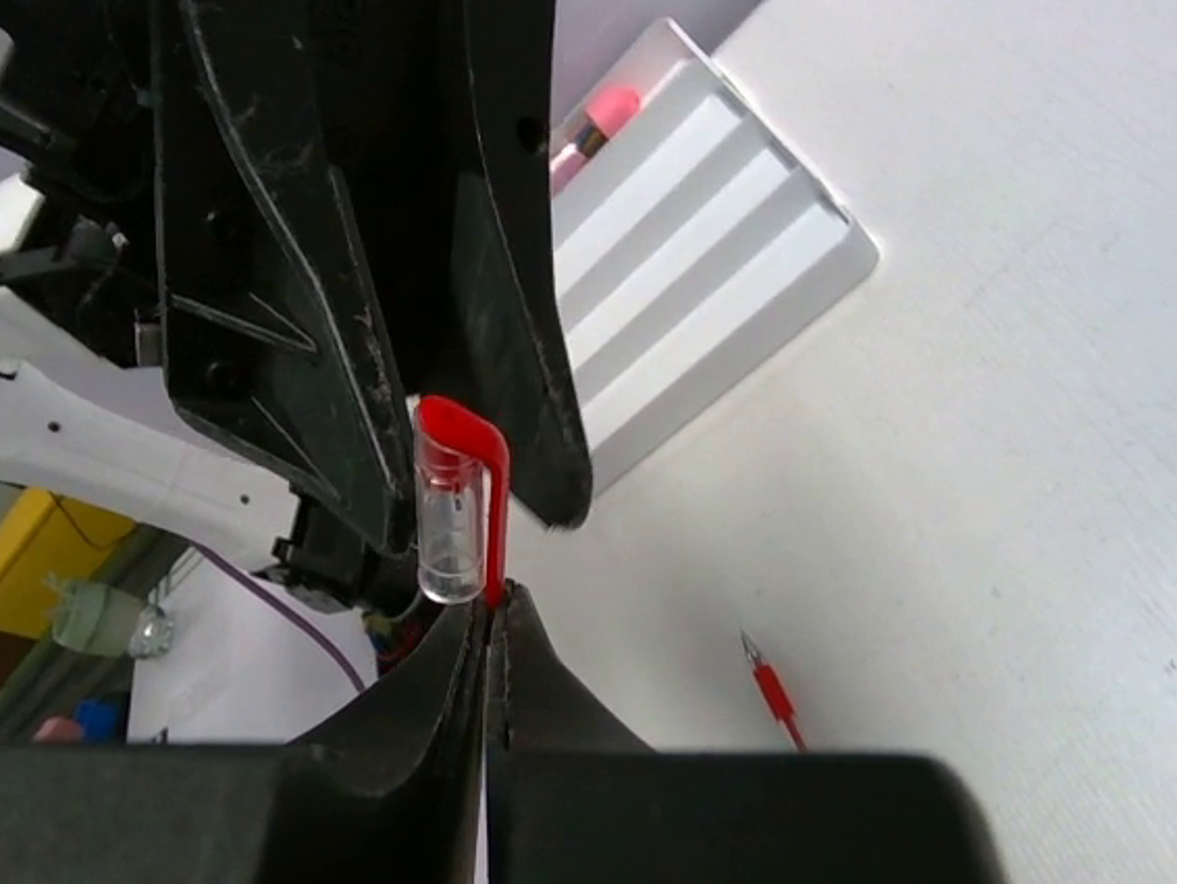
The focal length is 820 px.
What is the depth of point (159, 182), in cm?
15.5
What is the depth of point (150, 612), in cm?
103.4
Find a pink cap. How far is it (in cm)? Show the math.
Pixel: (616, 105)
Edge pixels: (594, 124), (631, 88)
Apparent span = sqrt((631 - 594)^2 + (124 - 88)^2) = 52 px
True span ≈ 4.4 cm
Distance = focal length * true span / apparent span = 820 * 4.4 / 52 = 69.4 cm
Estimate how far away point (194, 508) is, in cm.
52.4
